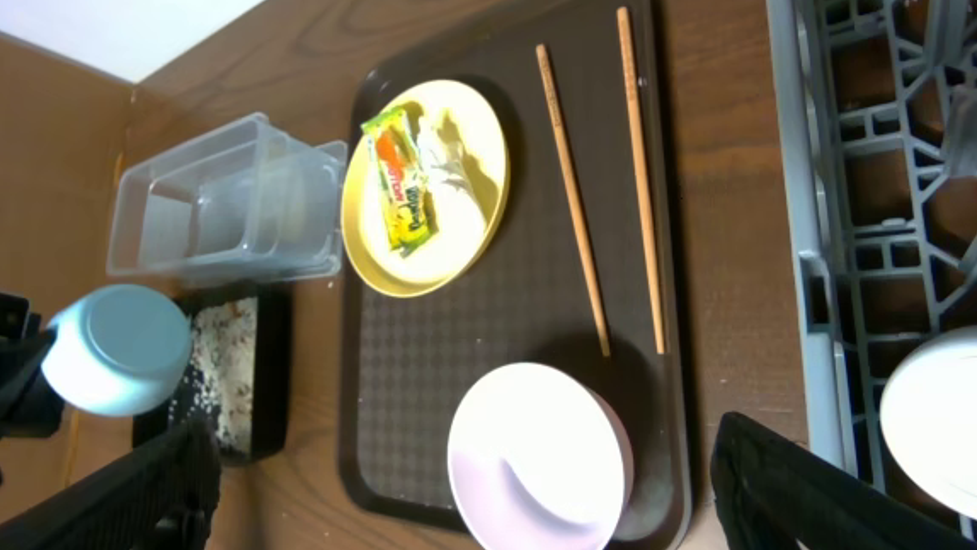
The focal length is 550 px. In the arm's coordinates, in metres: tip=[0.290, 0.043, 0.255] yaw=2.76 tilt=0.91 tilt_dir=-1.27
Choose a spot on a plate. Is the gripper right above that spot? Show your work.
Plate: pixel (404, 278)
Spot straight below the gripper: (766, 415)
Gap right in the picture ≈ -0.265 m
Gap up in the picture ≈ 0.107 m
Picture right, in the arm's axes = (cos(yaw), sin(yaw)) = (cos(2.76), sin(2.76)) = (-0.928, 0.372)
Picture up, in the arm's axes = (-sin(yaw), cos(yaw)) = (-0.372, -0.928)
Move = gap right × picture right + gap up × picture up = -0.265 × (-0.928, 0.372) + 0.107 × (-0.372, -0.928) = (0.206, -0.198) m
New position = tip + move = (0.290, 0.043) + (0.206, -0.198) = (0.496, -0.155) m
Length of the move = √(0.206² + (-0.198)²) = 0.286 m
Lined up (within 0.02 m)? 0.286 ≥ 0.02, so no
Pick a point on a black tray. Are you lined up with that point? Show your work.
Black tray: pixel (506, 315)
Spot straight below the gripper: (766, 415)
Gap right in the picture ≈ -0.163 m
Gap up in the picture ≈ 0.067 m
Picture right, in the arm's axes = (cos(yaw), sin(yaw)) = (cos(2.76), sin(2.76)) = (-0.928, 0.372)
Picture up, in the arm's axes = (-sin(yaw), cos(yaw)) = (-0.372, -0.928)
Move = gap right × picture right + gap up × picture up = -0.163 × (-0.928, 0.372) + 0.067 × (-0.372, -0.928) = (0.126, -0.123) m
New position = tip + move = (0.290, 0.043) + (0.126, -0.123) = (0.416, -0.080) m
Length of the move = √(0.126² + (-0.123)²) = 0.176 m
Lined up (within 0.02 m)? 0.176 ≥ 0.02, so no
